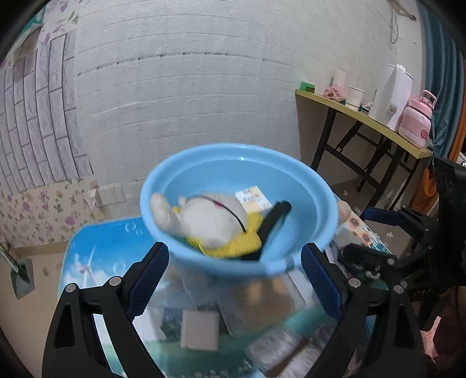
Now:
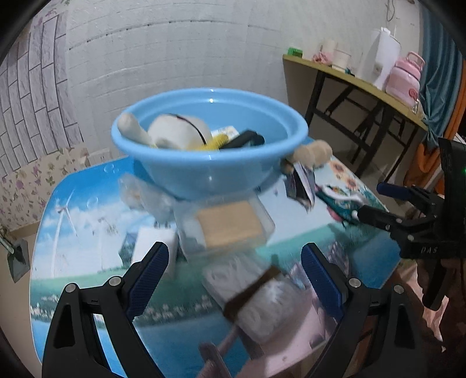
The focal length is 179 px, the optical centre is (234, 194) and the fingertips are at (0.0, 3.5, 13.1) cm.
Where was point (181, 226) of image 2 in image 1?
[221, 304]
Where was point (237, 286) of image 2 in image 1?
[275, 355]
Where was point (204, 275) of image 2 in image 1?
[247, 347]
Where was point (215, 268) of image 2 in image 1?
[256, 342]
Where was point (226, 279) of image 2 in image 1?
[266, 350]
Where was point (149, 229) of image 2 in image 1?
[194, 312]
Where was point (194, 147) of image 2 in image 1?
[236, 243]
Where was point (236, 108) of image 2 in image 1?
[260, 167]
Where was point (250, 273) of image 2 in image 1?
[285, 343]
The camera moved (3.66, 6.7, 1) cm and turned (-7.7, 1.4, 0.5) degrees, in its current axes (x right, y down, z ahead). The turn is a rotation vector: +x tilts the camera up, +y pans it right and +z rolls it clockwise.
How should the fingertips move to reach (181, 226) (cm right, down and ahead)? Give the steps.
In image 1: (221, 304)
Lens distortion: too large to triangulate
Depth ≈ 17.0 cm
Right of the camera ≈ -5.2 cm
Down from the camera ≈ 3.2 cm
From the fingertips = (right, down, depth) - fingertips = (-5.2, 3.2, 17.0) - (0.0, 3.5, 13.1) = (-5.2, -0.3, 3.9) cm
Would the fingertips close on that exact spot? no
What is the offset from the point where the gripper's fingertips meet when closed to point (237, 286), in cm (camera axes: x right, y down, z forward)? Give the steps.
In image 1: (275, 355)
Lens distortion: too large to triangulate
Depth ≈ 13.0 cm
Right of the camera ≈ 0.3 cm
Down from the camera ≈ 7.4 cm
From the fingertips = (right, down, depth) - fingertips = (0.3, 7.4, 13.0) - (0.0, 3.5, 13.1) = (0.3, 3.9, -0.1) cm
Would the fingertips close on that exact spot? no
